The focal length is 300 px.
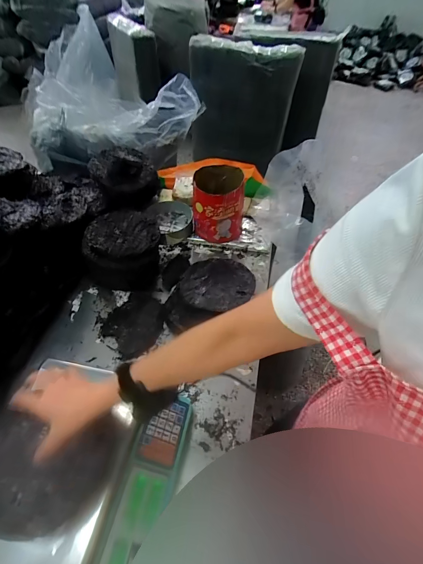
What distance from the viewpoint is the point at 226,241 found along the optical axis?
945mm

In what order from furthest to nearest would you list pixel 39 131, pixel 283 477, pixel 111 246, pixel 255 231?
pixel 39 131
pixel 255 231
pixel 111 246
pixel 283 477

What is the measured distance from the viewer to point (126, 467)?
50.4cm

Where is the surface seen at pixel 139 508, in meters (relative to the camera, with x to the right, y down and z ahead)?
(-0.121, 0.381, 0.497)

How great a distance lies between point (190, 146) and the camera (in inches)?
106.43

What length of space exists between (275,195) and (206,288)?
0.501 m

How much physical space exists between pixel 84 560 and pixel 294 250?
747 millimetres

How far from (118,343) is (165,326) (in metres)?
0.120

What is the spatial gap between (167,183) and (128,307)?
578 millimetres

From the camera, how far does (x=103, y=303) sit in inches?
33.03

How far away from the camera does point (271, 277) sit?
85.9 centimetres

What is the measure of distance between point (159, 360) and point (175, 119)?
3.755ft

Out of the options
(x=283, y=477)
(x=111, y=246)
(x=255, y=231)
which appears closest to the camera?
(x=283, y=477)

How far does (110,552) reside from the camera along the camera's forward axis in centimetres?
45.3

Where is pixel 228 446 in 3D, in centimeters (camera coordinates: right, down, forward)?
(3.3, 33.2, 59.5)

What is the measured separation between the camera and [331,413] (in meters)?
0.562

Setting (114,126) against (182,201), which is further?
(114,126)

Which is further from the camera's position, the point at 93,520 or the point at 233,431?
the point at 233,431

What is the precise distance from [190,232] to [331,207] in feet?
1.890

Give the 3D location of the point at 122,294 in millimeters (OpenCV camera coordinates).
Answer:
(-253, 35, 842)

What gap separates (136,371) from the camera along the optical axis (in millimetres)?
394

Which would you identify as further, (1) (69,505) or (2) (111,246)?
(2) (111,246)

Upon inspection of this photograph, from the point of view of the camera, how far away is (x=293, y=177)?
47.70 inches
